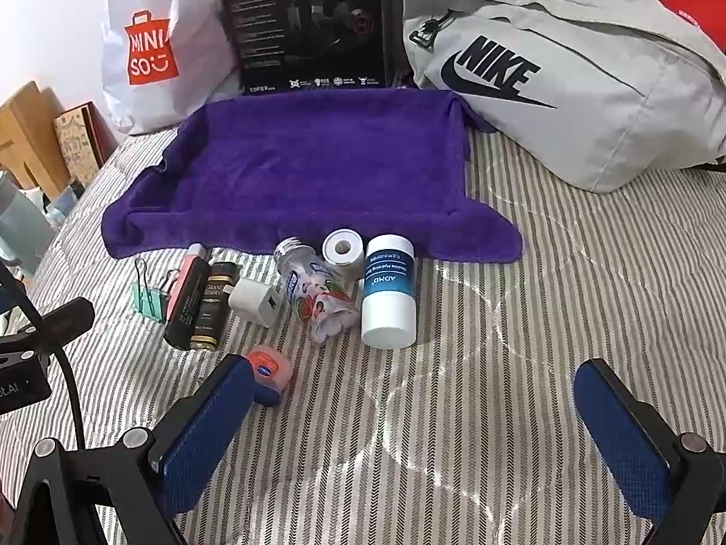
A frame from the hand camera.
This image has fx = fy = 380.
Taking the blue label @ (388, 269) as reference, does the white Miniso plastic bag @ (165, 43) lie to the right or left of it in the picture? left
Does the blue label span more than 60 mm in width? No
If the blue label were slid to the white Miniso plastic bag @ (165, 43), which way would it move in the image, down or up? up
